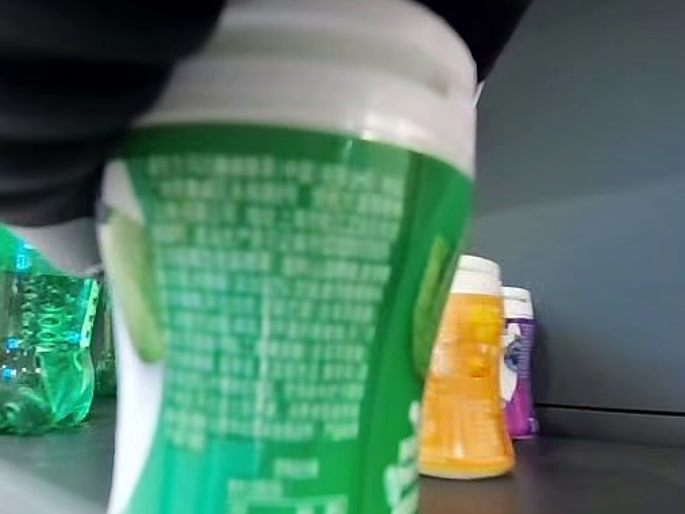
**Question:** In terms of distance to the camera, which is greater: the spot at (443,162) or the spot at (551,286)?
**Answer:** the spot at (551,286)

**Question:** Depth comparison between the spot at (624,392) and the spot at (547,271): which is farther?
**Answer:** the spot at (547,271)

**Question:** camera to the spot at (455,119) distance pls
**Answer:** about 2.6 inches

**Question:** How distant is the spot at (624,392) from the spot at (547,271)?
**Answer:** about 4.9 inches

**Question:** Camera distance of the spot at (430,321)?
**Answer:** about 2.5 inches

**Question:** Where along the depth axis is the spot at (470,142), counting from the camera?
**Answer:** about 3.1 inches

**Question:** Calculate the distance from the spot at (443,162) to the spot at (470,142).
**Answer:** about 0.8 inches

